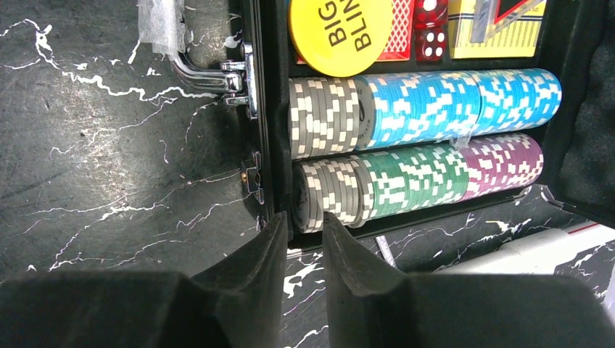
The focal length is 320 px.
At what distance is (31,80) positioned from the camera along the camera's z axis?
138 millimetres

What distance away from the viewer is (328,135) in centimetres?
14.7

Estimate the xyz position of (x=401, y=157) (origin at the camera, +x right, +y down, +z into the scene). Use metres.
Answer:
(0.054, -0.011, 0.181)

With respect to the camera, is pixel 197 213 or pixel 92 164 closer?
pixel 92 164

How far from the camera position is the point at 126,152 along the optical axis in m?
0.16

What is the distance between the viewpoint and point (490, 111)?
178mm

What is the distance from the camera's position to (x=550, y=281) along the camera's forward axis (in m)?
0.03

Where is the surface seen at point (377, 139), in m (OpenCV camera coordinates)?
(0.036, -0.019, 0.161)

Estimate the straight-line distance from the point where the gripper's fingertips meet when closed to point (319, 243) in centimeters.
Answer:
3.9

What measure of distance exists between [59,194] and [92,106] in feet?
0.16

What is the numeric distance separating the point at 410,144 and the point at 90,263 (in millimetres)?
199

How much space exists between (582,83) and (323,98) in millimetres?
184

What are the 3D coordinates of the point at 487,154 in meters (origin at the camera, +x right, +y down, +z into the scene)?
(0.114, -0.014, 0.197)

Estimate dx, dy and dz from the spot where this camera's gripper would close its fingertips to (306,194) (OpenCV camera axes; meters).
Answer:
(0.001, -0.010, 0.012)

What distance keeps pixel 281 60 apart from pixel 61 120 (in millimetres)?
109

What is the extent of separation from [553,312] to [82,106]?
0.18 metres

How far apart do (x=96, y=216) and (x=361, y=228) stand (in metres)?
0.15

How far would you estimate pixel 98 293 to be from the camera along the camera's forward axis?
0.111 feet

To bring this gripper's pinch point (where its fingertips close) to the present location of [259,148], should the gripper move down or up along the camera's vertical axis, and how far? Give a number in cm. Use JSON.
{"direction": "up", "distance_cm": 3.3}

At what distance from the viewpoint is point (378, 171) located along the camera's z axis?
0.17m

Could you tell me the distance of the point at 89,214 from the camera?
16.6cm

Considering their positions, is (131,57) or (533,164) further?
(533,164)

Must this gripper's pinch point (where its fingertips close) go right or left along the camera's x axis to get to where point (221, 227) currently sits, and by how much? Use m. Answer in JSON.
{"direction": "left", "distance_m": 0.052}

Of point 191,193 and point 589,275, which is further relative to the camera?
point 589,275

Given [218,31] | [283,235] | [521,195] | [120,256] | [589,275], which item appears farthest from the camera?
[589,275]

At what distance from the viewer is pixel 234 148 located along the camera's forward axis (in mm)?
181

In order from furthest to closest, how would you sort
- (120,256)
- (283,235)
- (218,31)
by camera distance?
(120,256) → (218,31) → (283,235)
